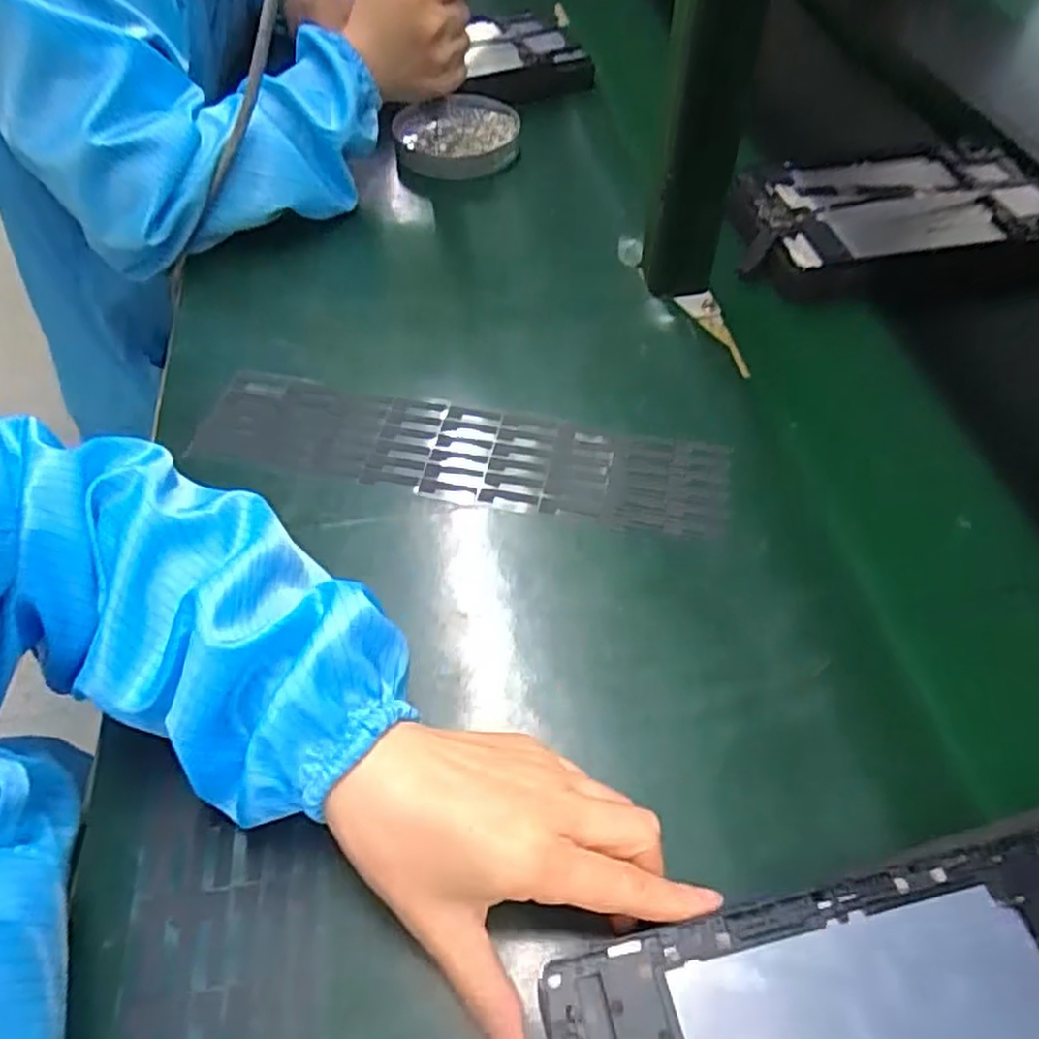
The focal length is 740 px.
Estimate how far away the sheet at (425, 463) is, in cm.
46.6
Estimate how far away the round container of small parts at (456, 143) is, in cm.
69.6
